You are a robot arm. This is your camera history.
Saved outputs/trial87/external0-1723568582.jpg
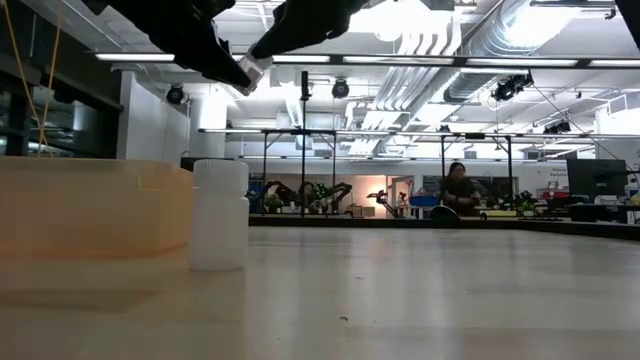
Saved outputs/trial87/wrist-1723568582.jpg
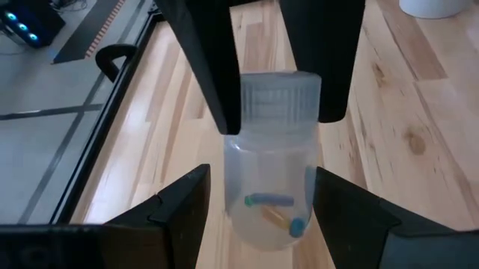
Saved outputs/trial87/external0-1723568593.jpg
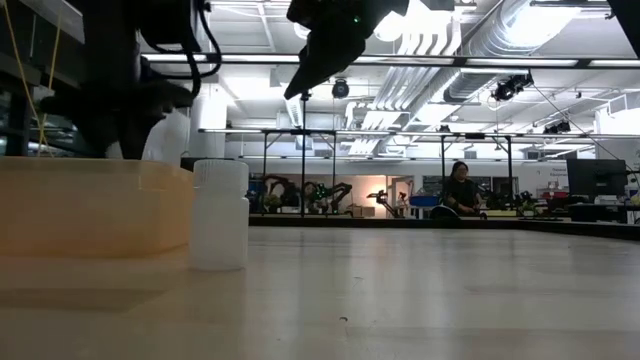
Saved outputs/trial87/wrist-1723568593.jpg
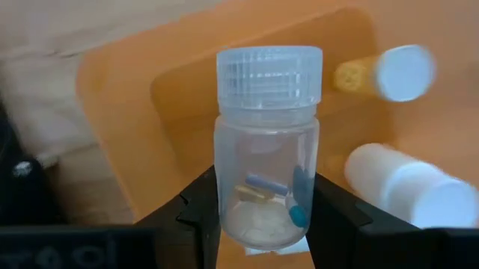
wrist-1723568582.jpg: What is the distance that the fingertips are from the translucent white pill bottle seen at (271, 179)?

About 0.034 m.

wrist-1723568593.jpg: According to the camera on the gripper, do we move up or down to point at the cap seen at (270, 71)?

Up.

